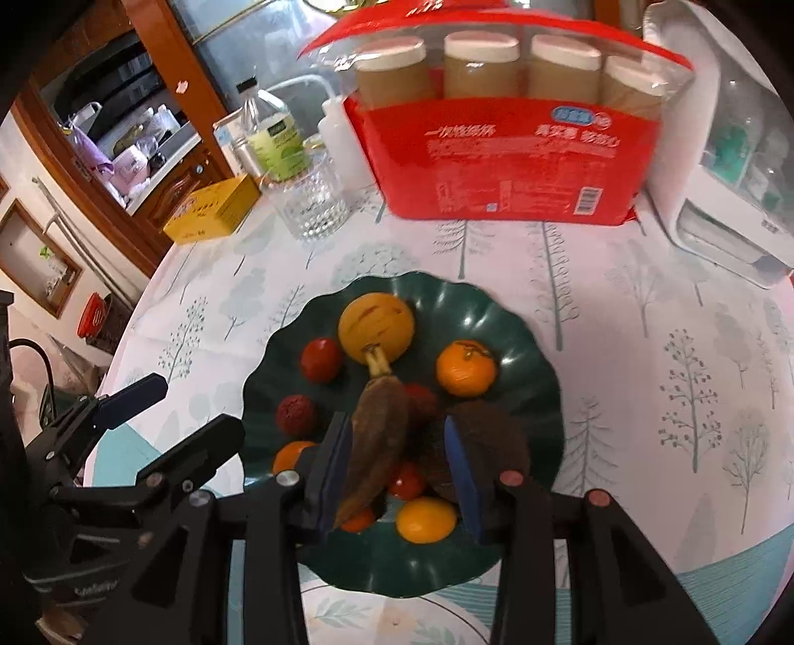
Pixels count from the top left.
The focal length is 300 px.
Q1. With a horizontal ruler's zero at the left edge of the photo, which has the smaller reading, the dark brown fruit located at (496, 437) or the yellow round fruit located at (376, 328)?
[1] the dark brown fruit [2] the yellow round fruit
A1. 2

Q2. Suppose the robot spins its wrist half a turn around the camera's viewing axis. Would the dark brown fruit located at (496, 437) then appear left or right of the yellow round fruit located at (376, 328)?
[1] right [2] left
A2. 2

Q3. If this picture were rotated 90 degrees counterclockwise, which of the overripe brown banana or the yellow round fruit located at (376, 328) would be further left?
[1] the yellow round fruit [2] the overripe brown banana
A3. 1

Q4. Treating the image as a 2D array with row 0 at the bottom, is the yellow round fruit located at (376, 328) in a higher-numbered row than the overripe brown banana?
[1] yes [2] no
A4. 1

